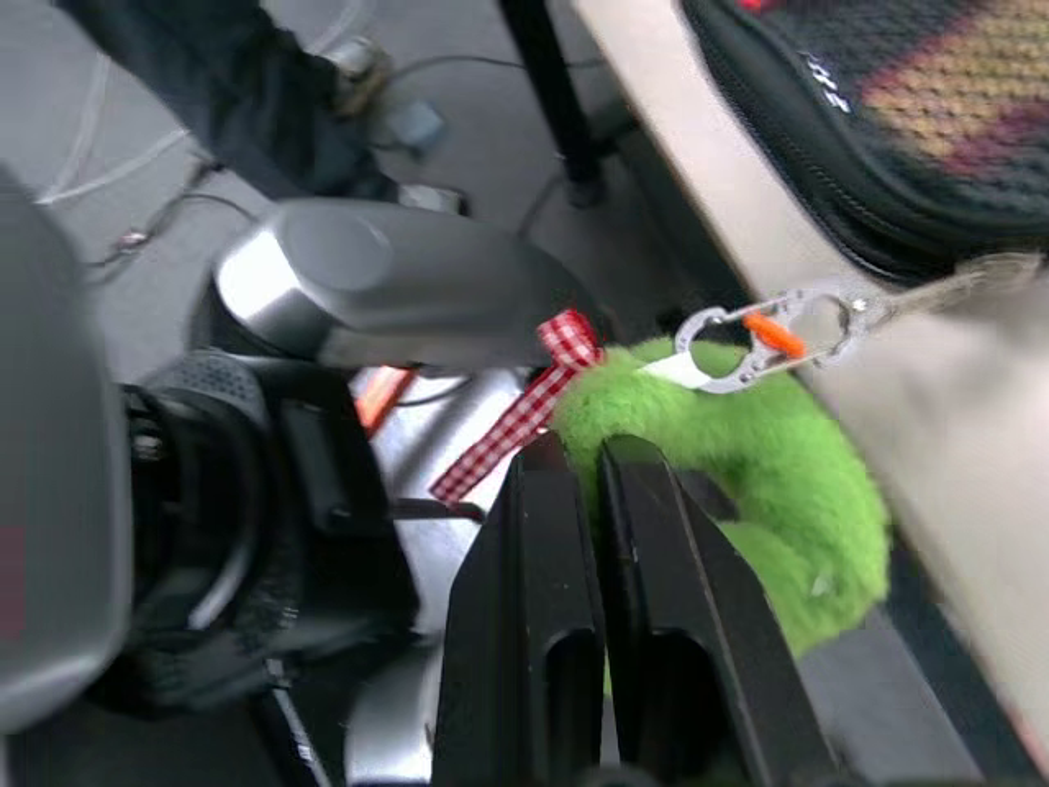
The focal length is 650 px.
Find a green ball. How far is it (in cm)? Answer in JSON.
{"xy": [771, 476], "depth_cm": 10.5}
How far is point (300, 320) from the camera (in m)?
0.287
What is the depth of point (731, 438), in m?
0.107
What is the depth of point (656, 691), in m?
0.063
